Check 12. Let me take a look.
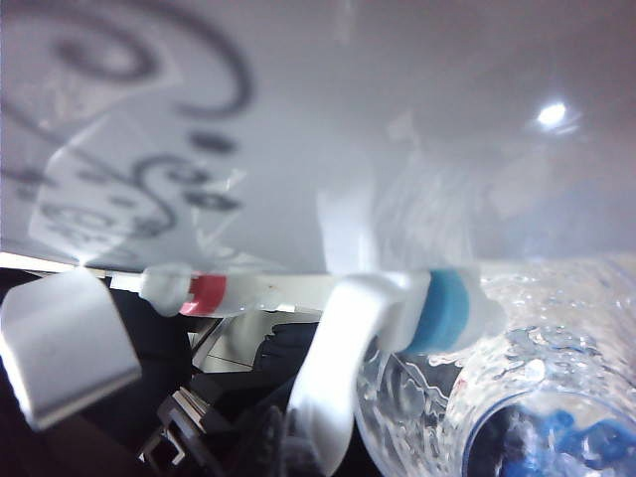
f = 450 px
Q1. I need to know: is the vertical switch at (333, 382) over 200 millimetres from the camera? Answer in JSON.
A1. {"estimate": false}

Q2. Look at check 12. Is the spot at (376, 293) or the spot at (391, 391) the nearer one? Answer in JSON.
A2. {"estimate": "spot at (376, 293)"}

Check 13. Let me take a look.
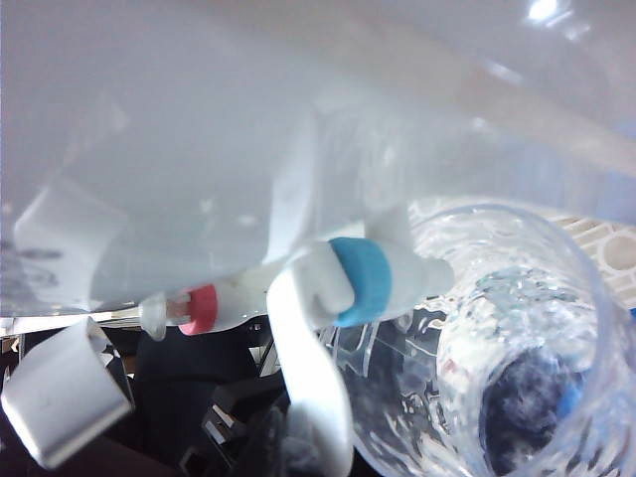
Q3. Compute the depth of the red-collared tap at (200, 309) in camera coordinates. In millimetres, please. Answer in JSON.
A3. {"estimate_mm": 203}

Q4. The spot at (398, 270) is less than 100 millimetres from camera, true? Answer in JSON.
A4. {"estimate": false}

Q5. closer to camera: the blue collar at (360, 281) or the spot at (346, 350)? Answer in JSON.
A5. {"estimate": "blue collar at (360, 281)"}

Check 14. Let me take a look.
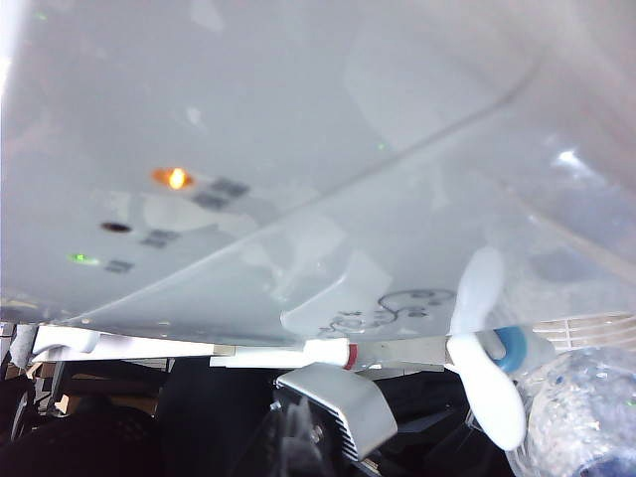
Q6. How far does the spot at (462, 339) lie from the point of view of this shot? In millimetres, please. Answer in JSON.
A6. {"estimate_mm": 177}

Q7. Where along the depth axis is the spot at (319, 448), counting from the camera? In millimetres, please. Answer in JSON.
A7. {"estimate_mm": 181}

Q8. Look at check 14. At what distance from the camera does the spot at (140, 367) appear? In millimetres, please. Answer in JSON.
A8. {"estimate_mm": 1292}

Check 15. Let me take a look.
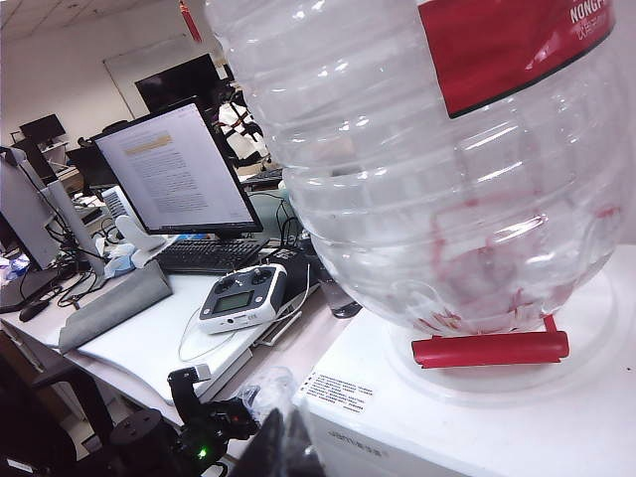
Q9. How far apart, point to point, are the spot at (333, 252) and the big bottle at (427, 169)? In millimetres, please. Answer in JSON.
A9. {"estimate_mm": 107}

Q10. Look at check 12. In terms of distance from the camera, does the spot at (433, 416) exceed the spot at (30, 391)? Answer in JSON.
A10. {"estimate": true}

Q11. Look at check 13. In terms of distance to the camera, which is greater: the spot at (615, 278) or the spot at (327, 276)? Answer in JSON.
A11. {"estimate": "spot at (615, 278)"}

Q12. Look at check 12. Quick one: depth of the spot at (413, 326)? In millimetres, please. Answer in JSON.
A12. {"estimate_mm": 107}

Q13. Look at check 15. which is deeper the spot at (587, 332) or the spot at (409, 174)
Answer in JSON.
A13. {"estimate": "spot at (587, 332)"}

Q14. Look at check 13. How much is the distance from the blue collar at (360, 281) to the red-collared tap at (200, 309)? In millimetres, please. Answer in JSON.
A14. {"estimate_mm": 108}

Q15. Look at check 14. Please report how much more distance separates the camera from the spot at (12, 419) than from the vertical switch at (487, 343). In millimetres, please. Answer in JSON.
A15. {"estimate_mm": 1647}

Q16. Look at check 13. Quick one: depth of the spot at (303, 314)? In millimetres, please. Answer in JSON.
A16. {"estimate_mm": 110}

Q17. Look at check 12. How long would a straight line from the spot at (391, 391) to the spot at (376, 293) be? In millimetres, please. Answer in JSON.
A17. {"estimate_mm": 81}

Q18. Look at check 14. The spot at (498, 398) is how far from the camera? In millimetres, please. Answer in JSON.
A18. {"estimate_mm": 176}

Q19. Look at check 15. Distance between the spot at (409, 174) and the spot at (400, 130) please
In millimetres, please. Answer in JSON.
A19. {"estimate_mm": 25}

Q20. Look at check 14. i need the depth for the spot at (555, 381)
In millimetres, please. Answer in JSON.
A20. {"estimate_mm": 193}

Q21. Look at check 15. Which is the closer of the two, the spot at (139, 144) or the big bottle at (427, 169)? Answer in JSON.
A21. {"estimate": "big bottle at (427, 169)"}

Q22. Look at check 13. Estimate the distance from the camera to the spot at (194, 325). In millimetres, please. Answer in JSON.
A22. {"estimate_mm": 201}

